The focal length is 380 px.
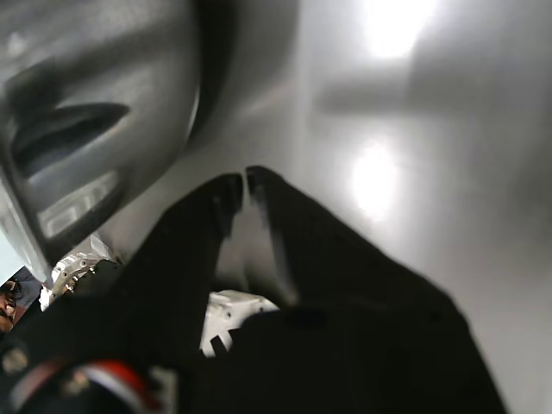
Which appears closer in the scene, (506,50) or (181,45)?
(506,50)

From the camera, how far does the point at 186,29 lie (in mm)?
120

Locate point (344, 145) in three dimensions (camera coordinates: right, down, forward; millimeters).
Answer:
(29, -24, 137)

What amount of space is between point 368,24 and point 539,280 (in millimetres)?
115

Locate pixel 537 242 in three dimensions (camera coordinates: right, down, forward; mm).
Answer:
(99, 12, 104)

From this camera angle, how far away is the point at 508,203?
0.348ft

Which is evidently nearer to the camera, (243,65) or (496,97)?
(496,97)

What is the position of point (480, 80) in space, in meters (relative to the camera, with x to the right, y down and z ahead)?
(0.065, -0.039, 0.091)

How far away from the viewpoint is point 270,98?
14.4 cm

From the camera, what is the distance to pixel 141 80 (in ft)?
0.370

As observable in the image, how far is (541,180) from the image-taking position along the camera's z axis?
0.093m

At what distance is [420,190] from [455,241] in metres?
0.026

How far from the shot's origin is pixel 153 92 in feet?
0.391

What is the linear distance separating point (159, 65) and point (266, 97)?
47 millimetres

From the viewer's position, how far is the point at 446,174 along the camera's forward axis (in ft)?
0.384

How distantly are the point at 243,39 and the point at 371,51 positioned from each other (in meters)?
0.052

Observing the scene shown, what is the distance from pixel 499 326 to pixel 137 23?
0.188 m

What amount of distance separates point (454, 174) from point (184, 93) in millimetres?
104

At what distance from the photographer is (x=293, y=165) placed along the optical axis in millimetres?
157

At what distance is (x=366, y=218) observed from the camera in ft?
0.491

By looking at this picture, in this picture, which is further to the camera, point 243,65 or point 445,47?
point 243,65
